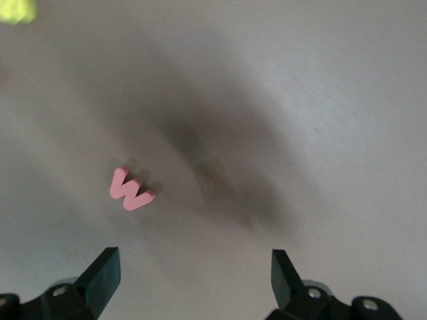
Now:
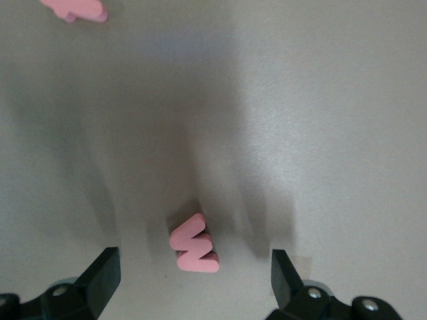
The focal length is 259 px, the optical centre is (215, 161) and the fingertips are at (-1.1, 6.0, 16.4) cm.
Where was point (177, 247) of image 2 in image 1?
[116, 195]
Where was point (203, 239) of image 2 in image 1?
[130, 182]
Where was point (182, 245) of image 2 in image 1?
[118, 192]
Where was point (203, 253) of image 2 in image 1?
[135, 192]
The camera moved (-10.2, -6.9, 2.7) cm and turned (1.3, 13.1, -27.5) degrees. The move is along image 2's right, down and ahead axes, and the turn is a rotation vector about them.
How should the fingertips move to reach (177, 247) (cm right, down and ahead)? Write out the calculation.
In image 1: (116, 195)
Lens distortion: small
With the camera's turn undone = (116, 195) rotated by (-1.3, -13.1, 27.5) degrees = (35, 134)
Parallax in x = 35 - 177 = -142 px
Pixels from centre = 35 - 215 = -180 px
Depth = (focal length × move right - pixels from centre × move ahead) / parallax = (259 × (-10.2) - (-180) × 2.7) / (-142) = (-2641.8 - (-486)) / (-142) = -2155.8 / (-142) = 15.2 cm
Right of the camera = (x - centre x) × depth / focal length = (177 - 215) × 15.2 / 259 = -2.2 cm
Down from the camera = (y - centre y) × depth / focal length = (247 - 161) × 15.2 / 259 = 5.0 cm
From the fingertips = (right, down, depth) - fingertips = (-2.2, 5.0, 15.2) - (-1.1, 6.0, 16.4) = (-1.1, -1.0, -1.2) cm
Between the fingers? maybe
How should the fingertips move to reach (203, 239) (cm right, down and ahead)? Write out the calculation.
In image 1: (130, 182)
Lens distortion: small
With the camera's turn undone = (130, 182) rotated by (-1.3, -13.1, 27.5) degrees = (58, 129)
Parallax in x = 58 - 203 = -145 px
Pixels from centre = 58 - 215 = -157 px
Depth = (focal length × move right - pixels from centre × move ahead) / parallax = (259 × (-10.2) - (-157) × 2.7) / (-145) = (-2641.8 - (-423.9)) / (-145) = -2217.9 / (-145) = 15.3 cm
Right of the camera = (x - centre x) × depth / focal length = (203 - 215) × 15.3 / 259 = -0.7 cm
Down from the camera = (y - centre y) × depth / focal length = (239 - 161) × 15.3 / 259 = 4.6 cm
From the fingertips = (right, down, depth) - fingertips = (-0.7, 4.6, 15.3) - (-1.1, 6.0, 16.4) = (0.4, -1.4, -1.1) cm
Between the fingers? maybe
